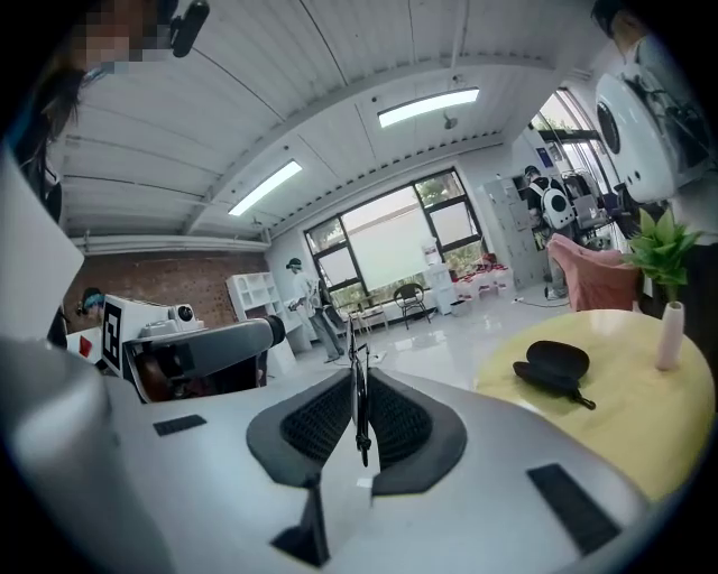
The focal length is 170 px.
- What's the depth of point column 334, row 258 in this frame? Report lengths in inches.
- 149.3 in.
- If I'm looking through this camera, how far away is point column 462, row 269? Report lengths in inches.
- 123.4 in.
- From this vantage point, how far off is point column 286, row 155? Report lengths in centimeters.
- 179.1 cm.
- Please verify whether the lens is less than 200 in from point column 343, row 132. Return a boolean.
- True
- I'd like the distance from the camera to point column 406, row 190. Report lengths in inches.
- 126.3 in.
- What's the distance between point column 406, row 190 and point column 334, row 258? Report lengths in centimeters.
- 214.6 cm.
